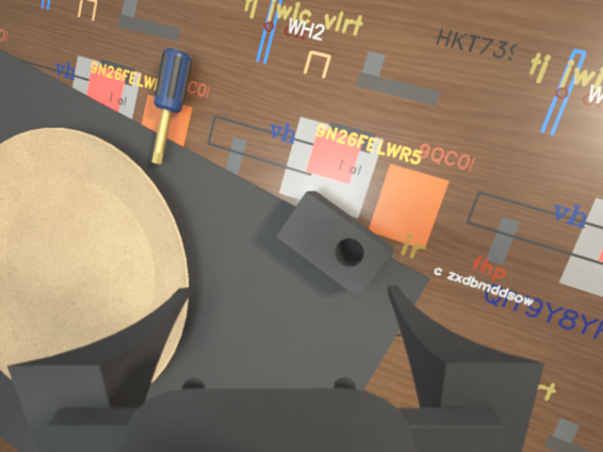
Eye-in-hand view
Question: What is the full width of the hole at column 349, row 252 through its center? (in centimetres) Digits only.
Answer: 2

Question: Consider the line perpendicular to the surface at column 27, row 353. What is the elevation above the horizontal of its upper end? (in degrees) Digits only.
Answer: 69

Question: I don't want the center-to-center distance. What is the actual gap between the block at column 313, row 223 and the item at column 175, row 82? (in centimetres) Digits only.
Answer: 13

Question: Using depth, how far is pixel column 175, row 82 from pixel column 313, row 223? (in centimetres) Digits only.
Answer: 17

